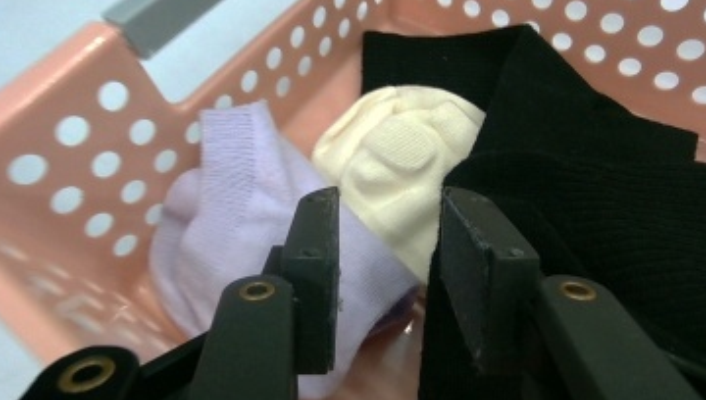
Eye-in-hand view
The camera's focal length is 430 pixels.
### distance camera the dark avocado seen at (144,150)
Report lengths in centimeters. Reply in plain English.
I can't spot any dark avocado.

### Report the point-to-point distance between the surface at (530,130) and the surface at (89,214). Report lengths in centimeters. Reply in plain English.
Around 15.2 centimetres.

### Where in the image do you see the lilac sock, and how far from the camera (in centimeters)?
(238,232), 12.1 centimetres

